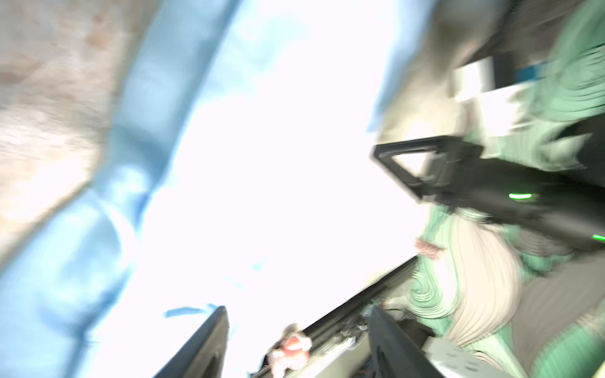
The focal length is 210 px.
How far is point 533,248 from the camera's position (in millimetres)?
520

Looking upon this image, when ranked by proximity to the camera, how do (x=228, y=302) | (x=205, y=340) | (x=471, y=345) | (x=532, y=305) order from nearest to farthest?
(x=205, y=340) → (x=228, y=302) → (x=532, y=305) → (x=471, y=345)

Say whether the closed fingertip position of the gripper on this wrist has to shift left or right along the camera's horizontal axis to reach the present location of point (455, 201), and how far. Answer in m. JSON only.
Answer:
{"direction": "right", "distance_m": 0.158}

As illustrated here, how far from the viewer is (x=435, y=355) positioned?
1.204 feet

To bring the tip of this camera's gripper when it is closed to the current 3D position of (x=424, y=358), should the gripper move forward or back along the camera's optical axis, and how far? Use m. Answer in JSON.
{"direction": "back", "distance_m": 0.029}

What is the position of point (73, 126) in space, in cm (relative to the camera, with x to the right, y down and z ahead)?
(-12.9, -3.7, 12.1)

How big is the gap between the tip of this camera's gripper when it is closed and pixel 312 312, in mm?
306

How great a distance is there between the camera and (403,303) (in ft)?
2.349

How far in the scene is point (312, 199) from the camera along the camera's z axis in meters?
0.270

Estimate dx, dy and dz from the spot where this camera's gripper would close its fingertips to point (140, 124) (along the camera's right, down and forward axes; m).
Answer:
(-0.102, -0.094, 0.044)

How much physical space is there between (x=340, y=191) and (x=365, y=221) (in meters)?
0.110

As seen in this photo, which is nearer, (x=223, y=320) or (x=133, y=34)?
(x=223, y=320)

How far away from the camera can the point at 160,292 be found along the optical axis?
0.592 ft

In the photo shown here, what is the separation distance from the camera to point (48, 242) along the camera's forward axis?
129mm

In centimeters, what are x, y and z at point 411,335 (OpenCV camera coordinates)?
(22.5, 26.2, 41.8)

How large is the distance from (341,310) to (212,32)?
0.461 meters

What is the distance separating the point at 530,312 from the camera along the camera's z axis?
0.531m

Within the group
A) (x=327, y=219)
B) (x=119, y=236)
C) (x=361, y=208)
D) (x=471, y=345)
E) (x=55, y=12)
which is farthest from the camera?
(x=471, y=345)

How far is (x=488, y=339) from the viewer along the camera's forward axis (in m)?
0.594

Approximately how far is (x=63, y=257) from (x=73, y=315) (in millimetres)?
44

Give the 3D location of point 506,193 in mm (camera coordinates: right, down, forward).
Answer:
(193, 0, 195)

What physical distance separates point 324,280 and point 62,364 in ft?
0.964

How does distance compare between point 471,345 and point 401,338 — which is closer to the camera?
point 401,338

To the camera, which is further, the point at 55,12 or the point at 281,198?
the point at 281,198

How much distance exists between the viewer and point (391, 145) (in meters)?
0.242

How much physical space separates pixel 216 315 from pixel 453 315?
828 mm

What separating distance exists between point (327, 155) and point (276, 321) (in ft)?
0.755
